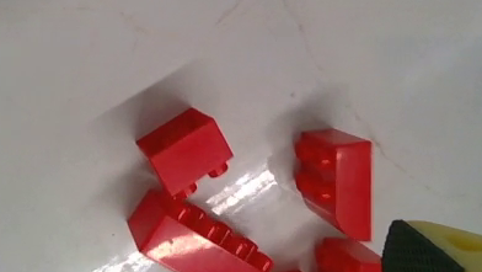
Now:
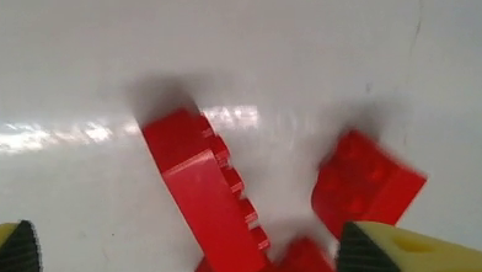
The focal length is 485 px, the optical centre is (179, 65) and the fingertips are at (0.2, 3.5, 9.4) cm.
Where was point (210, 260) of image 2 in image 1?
out of view
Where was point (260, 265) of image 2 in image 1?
out of view
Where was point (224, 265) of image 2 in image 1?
out of view
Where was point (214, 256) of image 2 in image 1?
out of view
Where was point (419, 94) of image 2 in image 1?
[342, 74]
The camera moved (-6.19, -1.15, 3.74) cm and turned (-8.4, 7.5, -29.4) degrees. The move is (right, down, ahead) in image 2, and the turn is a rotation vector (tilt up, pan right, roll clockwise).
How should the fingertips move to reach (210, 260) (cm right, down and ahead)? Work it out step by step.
In image 1: out of view, so can't triangulate
Depth by eye: about 17.9 cm
Right of the camera = (x - centre x) * depth / focal length = (210 - 179) * 17.9 / 485 = 1.1 cm
Down from the camera = (y - centre y) * depth / focal length = (260 - 65) * 17.9 / 485 = 7.2 cm
From the fingertips = (right, down, depth) - fingertips = (1.1, 7.2, 17.9) - (0.2, 3.5, 9.4) = (0.9, 3.7, 8.5) cm
Between the fingers? no
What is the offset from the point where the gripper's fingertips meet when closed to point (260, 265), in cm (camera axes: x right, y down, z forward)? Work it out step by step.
In image 1: out of view, so can't triangulate
Depth by eye: about 18.6 cm
Right of the camera = (x - centre x) * depth / focal length = (260 - 179) * 18.6 / 485 = 3.1 cm
Down from the camera = (y - centre y) * depth / focal length = (265 - 65) * 18.6 / 485 = 7.7 cm
From the fingertips = (right, down, depth) - fingertips = (3.1, 7.7, 18.6) - (0.2, 3.5, 9.4) = (2.9, 4.2, 9.2) cm
Between the fingers? no
